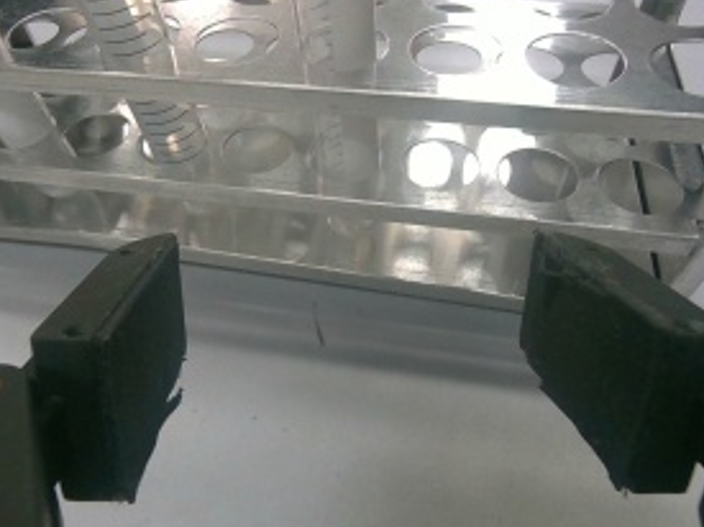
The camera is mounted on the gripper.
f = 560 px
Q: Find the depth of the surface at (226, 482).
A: approximately 13.7 centimetres
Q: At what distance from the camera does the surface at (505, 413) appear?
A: approximately 15.1 centimetres
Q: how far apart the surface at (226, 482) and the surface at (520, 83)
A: approximately 11.4 centimetres
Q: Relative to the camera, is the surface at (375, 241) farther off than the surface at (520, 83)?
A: yes
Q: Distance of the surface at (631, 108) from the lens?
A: approximately 10.6 centimetres
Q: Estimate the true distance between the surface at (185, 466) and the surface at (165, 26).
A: approximately 10.7 centimetres
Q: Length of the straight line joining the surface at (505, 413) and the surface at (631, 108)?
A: approximately 8.3 centimetres
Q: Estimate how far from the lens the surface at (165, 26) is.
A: approximately 12.4 centimetres
